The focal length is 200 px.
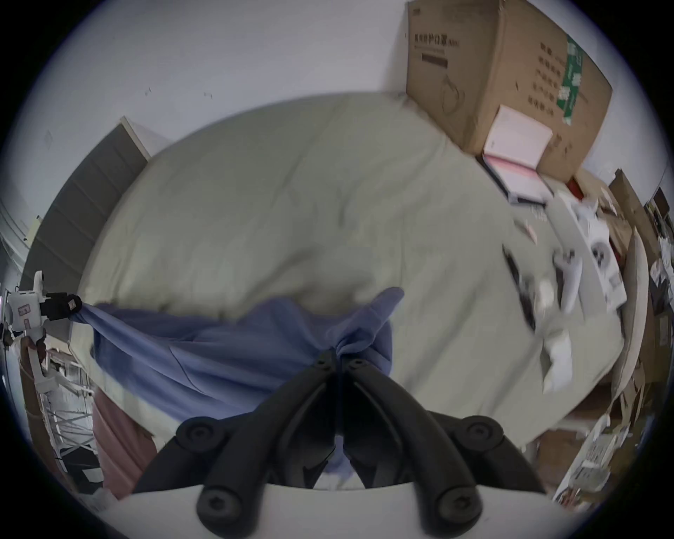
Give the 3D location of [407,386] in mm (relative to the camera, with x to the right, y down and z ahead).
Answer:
(76, 126, 184)

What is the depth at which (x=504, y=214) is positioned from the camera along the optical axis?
0.907 ft

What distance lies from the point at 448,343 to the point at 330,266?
17.5 centimetres

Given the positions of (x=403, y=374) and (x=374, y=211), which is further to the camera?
(x=374, y=211)

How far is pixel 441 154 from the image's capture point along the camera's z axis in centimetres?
36.5

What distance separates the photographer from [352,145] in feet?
1.298

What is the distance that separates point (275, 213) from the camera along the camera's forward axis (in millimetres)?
313

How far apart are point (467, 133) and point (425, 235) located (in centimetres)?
35.5

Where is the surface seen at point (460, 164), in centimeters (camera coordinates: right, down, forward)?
(27.4, -23.5, 34.8)

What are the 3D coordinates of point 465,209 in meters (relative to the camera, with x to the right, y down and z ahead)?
(0.220, -0.103, 0.286)

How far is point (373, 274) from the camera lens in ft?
0.815

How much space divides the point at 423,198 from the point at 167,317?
461 mm

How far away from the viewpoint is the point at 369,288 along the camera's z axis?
0.789 ft

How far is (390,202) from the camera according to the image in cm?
30.1

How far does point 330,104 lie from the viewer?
575mm

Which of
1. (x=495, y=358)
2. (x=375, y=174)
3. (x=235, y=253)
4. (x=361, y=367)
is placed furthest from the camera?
(x=375, y=174)

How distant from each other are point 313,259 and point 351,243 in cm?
5.7

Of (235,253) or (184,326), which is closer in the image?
(184,326)

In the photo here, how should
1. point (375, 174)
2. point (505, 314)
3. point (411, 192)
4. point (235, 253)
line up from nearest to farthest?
1. point (505, 314)
2. point (235, 253)
3. point (411, 192)
4. point (375, 174)

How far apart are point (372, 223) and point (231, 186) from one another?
0.316 m

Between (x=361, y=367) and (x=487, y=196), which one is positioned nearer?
(x=361, y=367)

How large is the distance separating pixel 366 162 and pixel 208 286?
0.362 metres

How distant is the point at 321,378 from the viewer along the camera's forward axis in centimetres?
7.7
